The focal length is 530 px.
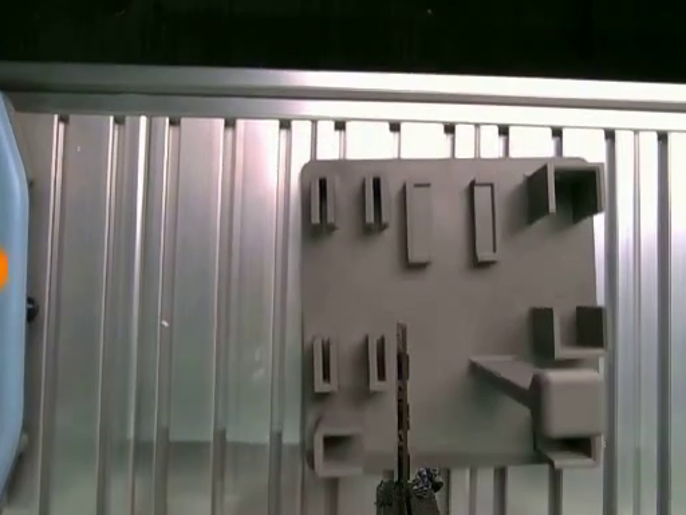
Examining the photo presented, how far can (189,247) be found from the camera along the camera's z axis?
14.99 inches

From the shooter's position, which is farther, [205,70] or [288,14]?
[288,14]

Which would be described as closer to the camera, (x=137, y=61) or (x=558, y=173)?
(x=558, y=173)

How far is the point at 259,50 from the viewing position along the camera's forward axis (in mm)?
1183

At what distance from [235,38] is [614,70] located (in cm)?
84.2

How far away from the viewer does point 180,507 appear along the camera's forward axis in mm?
366

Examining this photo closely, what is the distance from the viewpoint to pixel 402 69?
1.173 meters

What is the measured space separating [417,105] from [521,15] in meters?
0.970

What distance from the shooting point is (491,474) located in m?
0.363

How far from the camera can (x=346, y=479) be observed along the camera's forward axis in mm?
365

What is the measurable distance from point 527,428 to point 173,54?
3.651 feet

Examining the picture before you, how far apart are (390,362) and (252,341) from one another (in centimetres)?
9.9

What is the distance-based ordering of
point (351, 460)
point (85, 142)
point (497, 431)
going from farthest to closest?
point (85, 142) → point (497, 431) → point (351, 460)

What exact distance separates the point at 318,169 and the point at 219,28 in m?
0.955

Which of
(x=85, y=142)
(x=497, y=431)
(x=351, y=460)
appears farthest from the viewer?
(x=85, y=142)

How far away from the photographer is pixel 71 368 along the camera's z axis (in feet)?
1.231

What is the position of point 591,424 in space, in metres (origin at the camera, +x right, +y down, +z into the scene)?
(0.110, 0.074, 0.225)

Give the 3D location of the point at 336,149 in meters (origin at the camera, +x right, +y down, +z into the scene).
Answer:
(-0.004, -0.077, 0.387)

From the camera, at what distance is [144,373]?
37.4 cm

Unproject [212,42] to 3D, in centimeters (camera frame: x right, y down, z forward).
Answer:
(-28.2, -46.6, 118.6)

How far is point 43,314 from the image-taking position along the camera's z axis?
37.9cm

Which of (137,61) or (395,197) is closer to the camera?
(395,197)

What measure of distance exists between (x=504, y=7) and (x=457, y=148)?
0.977 m
